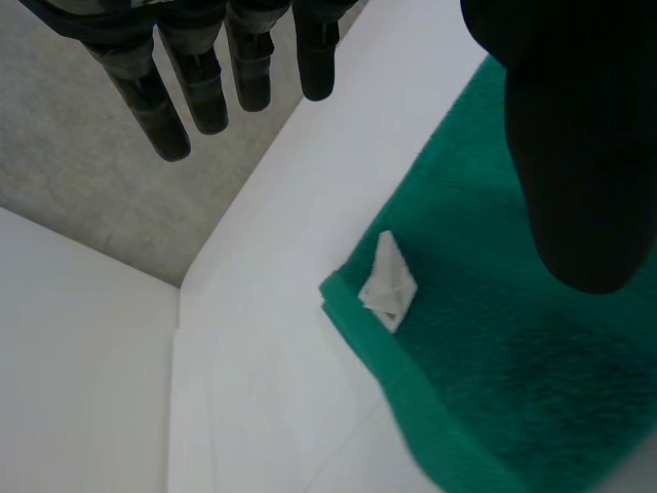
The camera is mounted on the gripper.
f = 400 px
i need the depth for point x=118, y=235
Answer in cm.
66.1
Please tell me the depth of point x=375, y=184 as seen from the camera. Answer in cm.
32.0
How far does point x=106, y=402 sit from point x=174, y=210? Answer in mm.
353
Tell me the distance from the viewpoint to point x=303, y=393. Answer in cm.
26.2
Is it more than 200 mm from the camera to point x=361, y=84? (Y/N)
Y
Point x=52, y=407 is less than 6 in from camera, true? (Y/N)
N
